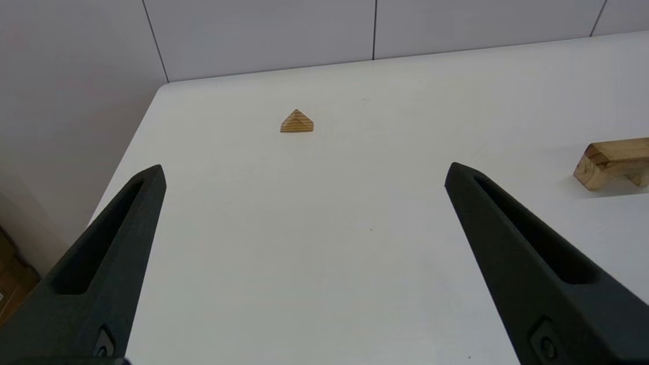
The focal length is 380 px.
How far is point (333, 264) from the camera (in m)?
0.36
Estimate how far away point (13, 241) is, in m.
1.13
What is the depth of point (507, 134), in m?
0.49
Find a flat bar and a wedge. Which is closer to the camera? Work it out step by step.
Flat bar: pixel (620, 149), depth ≈ 37.4 cm
Wedge: pixel (297, 121), depth ≈ 54.4 cm
Comparison: 37.4 < 54.4
Closer: flat bar
